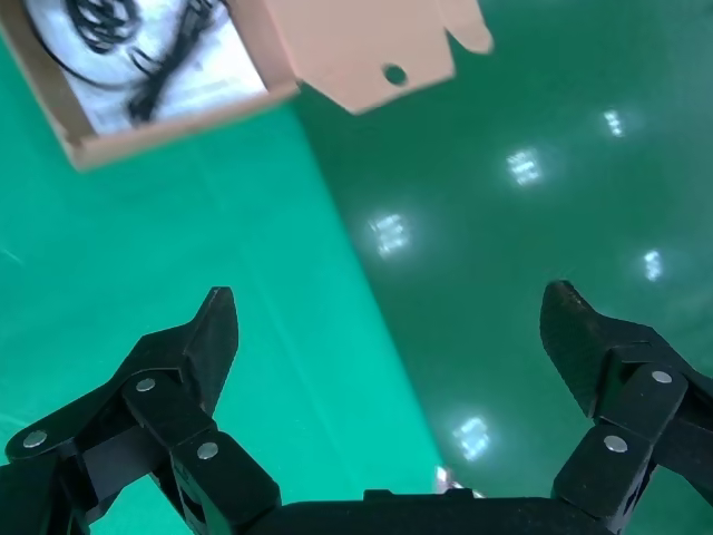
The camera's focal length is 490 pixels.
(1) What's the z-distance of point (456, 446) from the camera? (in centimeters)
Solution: Around 54.5 cm.
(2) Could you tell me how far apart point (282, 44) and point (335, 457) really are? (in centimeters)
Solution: Somewhere around 37.6 cm.
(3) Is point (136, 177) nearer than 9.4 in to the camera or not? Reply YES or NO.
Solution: NO
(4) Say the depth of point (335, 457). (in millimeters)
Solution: Estimated at 461 mm.
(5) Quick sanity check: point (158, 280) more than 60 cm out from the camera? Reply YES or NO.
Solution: NO
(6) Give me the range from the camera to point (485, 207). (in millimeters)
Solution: 605 mm from the camera.
